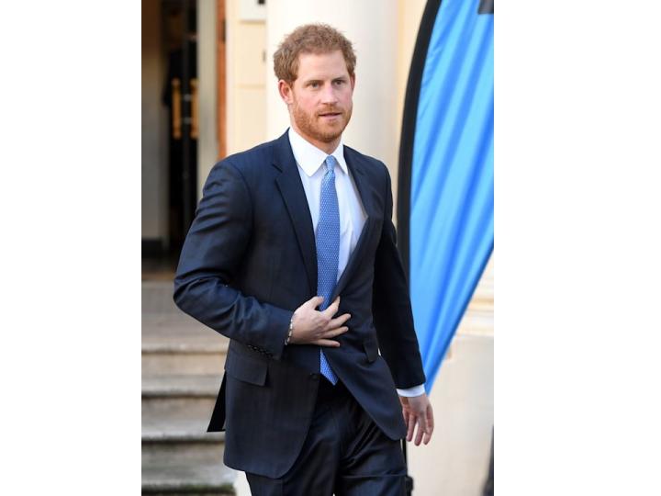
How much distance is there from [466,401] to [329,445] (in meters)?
2.82

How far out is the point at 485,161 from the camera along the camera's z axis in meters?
4.79

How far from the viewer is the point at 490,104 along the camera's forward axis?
188 inches

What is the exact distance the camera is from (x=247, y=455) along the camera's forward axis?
10.1ft

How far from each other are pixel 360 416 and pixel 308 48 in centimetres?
86

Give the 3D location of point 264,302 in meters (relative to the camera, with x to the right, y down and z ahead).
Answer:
(-0.15, 0.12, 3.03)

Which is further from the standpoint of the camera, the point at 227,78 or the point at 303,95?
the point at 227,78

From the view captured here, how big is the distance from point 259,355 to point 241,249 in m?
0.26

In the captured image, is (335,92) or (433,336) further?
(433,336)

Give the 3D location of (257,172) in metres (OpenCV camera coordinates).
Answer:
(-0.17, -0.17, 3.03)

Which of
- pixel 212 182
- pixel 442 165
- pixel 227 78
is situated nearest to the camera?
pixel 212 182

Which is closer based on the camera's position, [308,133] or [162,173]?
[308,133]

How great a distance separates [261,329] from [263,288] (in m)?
0.13

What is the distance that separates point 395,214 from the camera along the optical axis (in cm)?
549

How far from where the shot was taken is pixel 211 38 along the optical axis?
28.4ft

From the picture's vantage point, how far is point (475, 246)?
15.9 feet

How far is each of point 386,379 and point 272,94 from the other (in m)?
2.33

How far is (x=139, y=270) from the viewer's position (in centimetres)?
330

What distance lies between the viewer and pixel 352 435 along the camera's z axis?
3.09 meters

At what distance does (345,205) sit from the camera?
3.14 meters

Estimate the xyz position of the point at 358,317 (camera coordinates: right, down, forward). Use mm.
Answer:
(65, 161, 3114)

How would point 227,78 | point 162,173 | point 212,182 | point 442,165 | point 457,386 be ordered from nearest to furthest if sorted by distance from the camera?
point 212,182, point 442,165, point 457,386, point 227,78, point 162,173

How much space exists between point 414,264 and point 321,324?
1.93m
